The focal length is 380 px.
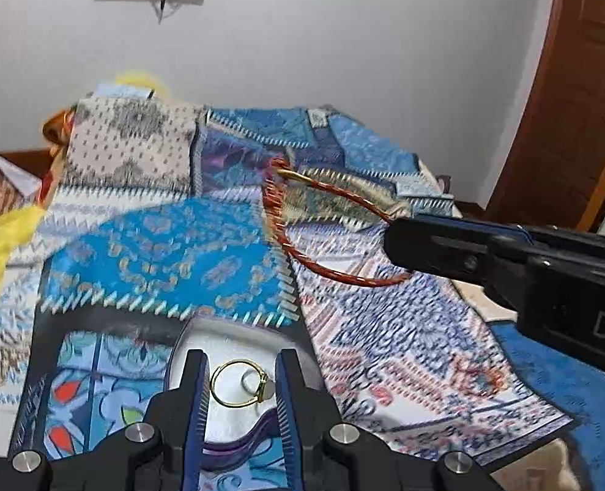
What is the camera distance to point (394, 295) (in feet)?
1.038

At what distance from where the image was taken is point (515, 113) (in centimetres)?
196.5

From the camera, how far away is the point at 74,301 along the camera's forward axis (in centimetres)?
24.9

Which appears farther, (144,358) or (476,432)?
(144,358)

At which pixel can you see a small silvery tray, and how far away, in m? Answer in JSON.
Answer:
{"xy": [225, 348], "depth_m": 0.245}

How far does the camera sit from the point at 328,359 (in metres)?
0.284

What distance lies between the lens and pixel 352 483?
6.3cm

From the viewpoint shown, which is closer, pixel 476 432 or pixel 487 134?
pixel 476 432

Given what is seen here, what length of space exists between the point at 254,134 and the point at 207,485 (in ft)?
2.362

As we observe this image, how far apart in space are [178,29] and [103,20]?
11.50 inches

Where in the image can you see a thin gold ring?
(237,389)

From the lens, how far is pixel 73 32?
104.6 cm

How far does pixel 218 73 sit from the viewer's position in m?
1.372

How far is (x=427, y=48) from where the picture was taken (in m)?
1.593

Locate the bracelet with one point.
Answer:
(274, 215)

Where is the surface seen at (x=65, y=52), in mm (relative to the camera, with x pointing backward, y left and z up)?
(-1076, 858, 759)

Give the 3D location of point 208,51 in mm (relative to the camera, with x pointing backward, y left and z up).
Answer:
(-1304, 341, 768)

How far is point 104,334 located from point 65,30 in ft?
4.550

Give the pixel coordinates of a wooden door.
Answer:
(580, 76)

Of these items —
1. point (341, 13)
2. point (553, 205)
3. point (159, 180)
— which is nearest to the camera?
point (159, 180)

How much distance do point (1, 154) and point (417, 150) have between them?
6.135 feet
